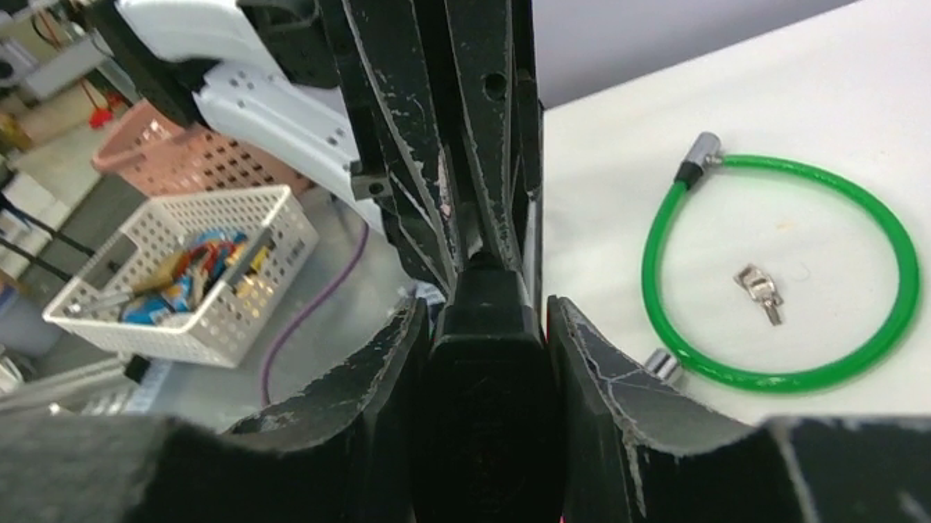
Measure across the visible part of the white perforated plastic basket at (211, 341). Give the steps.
Actual span: about 22.3 cm
Edges: (132, 352), (237, 190)
Span in the image = sqrt((237 - 132)^2 + (352 - 190)^2) = 193 px
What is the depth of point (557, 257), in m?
0.552
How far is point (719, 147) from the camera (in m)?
0.546
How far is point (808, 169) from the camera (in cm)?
47.5
